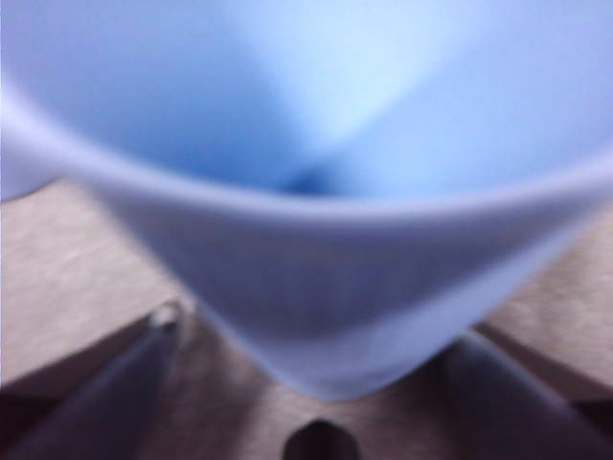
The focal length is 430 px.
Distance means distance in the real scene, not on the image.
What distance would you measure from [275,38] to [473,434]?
92mm

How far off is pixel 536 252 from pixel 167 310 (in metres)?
0.09

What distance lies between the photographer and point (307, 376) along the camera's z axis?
0.307 feet

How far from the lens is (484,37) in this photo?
0.08m

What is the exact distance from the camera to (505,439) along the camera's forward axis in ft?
0.26

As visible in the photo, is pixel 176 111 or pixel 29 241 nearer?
pixel 176 111

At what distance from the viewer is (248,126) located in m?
0.10

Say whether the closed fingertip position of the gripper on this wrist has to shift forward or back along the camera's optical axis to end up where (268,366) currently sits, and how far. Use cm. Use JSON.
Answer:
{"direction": "back", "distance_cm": 2.9}

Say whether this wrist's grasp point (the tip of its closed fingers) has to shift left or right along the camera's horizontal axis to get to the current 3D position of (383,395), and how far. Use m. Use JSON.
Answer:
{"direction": "right", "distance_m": 0.019}

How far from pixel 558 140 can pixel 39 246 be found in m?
0.15

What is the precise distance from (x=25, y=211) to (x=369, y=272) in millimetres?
155

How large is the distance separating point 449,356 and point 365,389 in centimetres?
2.2

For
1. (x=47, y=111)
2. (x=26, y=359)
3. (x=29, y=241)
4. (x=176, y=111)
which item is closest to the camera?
(x=47, y=111)

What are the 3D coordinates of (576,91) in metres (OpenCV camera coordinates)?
(0.036, -0.019, 0.060)

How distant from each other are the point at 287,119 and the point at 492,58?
0.05 metres

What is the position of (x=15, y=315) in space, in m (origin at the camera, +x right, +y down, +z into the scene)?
(-0.091, 0.027, 0.133)

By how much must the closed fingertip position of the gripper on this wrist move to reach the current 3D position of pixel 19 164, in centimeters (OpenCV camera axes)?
(-10.7, -4.9, 2.4)

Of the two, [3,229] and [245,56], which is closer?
[245,56]

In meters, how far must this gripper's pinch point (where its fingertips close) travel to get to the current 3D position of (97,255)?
0.07

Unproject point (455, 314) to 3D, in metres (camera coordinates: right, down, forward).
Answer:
(0.023, 0.014, 0.070)

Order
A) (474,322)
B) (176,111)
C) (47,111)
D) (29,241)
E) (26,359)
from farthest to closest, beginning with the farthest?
1. (29,241)
2. (26,359)
3. (474,322)
4. (176,111)
5. (47,111)

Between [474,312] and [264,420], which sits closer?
[474,312]

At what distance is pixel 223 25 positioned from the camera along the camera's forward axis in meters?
0.08

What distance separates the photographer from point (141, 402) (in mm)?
81

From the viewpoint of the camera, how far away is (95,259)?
0.469 feet

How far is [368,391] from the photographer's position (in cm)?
11.2

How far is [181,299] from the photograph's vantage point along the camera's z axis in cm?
13.1
